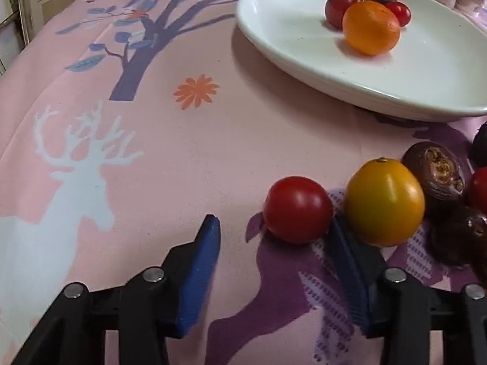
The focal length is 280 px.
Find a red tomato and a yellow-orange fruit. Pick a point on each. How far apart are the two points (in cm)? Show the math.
Red tomato: pixel (298, 210), depth ≈ 10.8 cm
Yellow-orange fruit: pixel (385, 202), depth ≈ 9.8 cm
Difference in the image plane ≈ 3.3 cm
Depth difference = 10.8 - 9.8 = 1.0 cm
Straight-line distance = sqrt(difference in the image plane^2 + depth difference^2) = sqrt(3.3^2 + 1.0^2) = 3.4 cm
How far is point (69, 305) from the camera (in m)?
0.056
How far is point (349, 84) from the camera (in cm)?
13.6
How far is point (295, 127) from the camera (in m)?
0.165
